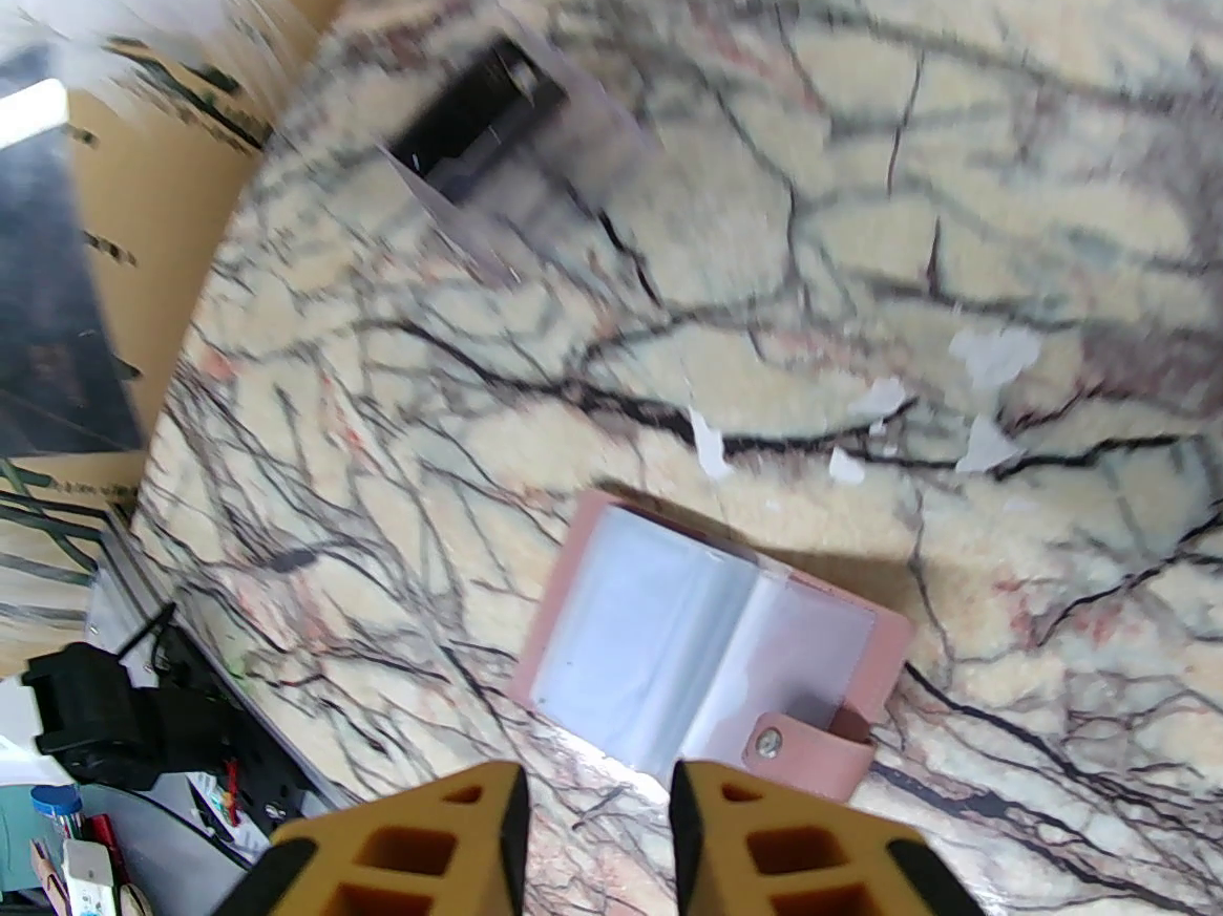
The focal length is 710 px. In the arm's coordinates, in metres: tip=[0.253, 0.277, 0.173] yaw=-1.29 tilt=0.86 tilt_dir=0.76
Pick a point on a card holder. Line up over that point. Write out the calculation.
Card holder: at (674, 645)
Spot straight below the gripper: (829, 627)
Offset right in the image: about -0.058 m
Offset up in the image: about -0.006 m
Image right, in the arm's axes = (cos(yaw), sin(yaw)) = (cos(-1.29), sin(-1.29)) = (0.277, -0.961)
Image up, in the arm's axes = (-sin(yaw), cos(yaw)) = (0.961, 0.277)
Move = offset right * image right + offset up * image up = -0.058 * (0.277, -0.961) + (-0.006) * (0.961, 0.277) = (-0.022, 0.054) m
New position = tip + move = (0.253, 0.277) + (-0.022, 0.054) = (0.231, 0.331) m
Length of the move = sqrt((-0.022)^2 + 0.054^2) = 0.058 m
Lined up already (within 0.02 m)? 0.058 >= 0.02, so no
